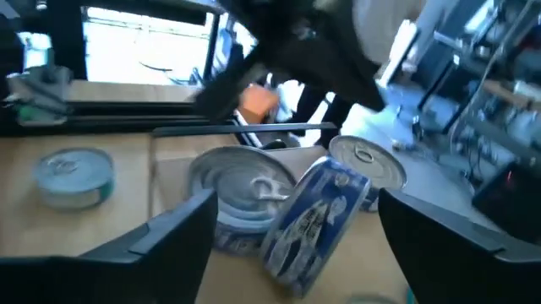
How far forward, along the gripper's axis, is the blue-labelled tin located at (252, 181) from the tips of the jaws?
Around 3.5 in.
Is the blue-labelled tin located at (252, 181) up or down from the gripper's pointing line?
Down.
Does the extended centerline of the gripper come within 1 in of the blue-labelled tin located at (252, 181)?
Nope.
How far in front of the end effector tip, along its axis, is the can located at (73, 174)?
Around 8.3 in.
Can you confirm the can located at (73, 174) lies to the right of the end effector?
Nope.
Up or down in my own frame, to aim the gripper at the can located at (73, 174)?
Down.
